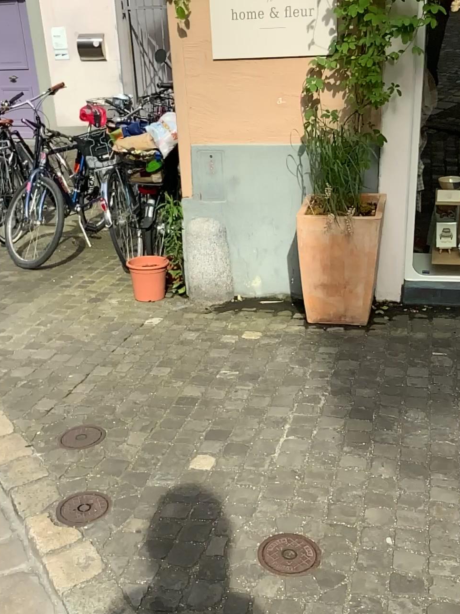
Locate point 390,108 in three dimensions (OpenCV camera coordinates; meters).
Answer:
(0.82, -1.02, 3.91)

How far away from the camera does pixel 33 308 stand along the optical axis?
448 centimetres

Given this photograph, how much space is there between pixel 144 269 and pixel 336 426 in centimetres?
195

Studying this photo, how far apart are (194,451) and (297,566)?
0.77 m

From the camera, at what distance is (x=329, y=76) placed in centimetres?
394

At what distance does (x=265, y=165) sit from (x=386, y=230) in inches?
29.6

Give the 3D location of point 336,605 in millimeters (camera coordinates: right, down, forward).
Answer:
(285, 797, 2037)

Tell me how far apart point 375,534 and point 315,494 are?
27 centimetres

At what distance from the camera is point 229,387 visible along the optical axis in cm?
337

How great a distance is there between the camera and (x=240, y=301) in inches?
177

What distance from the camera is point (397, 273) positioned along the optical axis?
4287mm

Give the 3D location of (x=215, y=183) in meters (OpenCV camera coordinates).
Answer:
(-0.08, -0.70, 4.31)

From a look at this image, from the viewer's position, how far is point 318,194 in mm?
3738

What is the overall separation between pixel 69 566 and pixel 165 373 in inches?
54.1

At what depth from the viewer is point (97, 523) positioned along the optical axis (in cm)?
244

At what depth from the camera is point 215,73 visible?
406 centimetres

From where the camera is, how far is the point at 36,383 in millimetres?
3480
